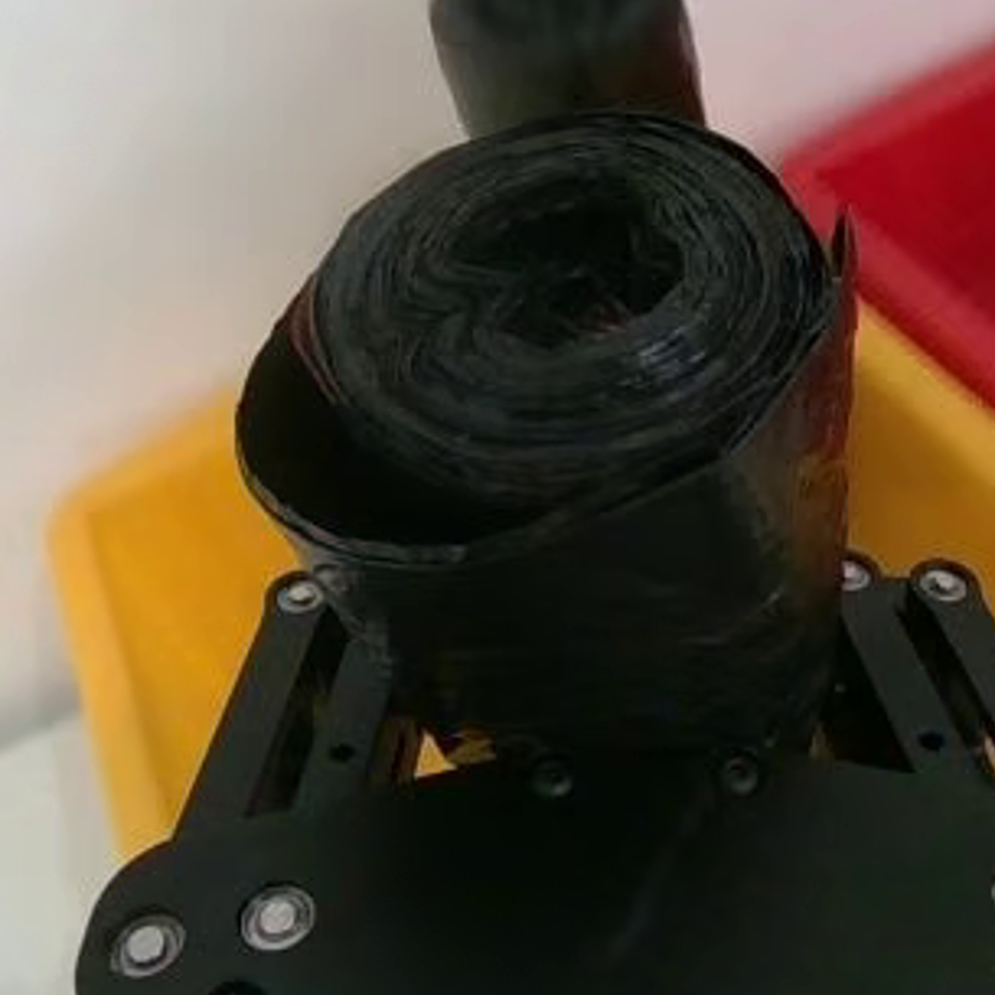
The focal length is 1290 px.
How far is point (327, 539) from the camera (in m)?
0.104
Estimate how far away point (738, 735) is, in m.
0.124
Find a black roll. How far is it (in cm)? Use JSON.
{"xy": [543, 422], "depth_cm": 10.2}
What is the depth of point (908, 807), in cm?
11.3
